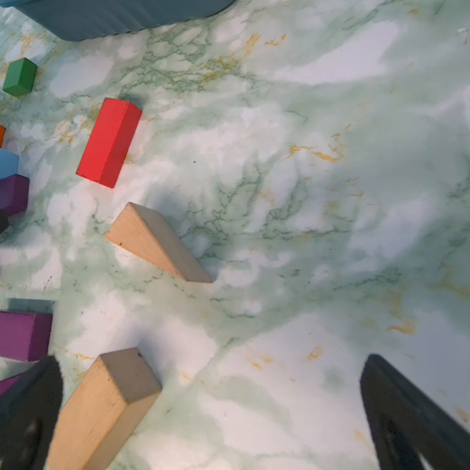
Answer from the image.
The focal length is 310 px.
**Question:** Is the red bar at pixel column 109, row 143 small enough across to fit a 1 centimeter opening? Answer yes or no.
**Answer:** No.

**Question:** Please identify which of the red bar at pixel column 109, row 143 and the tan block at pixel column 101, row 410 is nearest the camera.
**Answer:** tan block

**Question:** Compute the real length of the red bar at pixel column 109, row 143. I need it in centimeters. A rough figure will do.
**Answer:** 6

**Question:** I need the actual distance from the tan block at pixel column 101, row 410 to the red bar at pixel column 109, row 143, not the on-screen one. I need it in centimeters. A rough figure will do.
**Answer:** 15

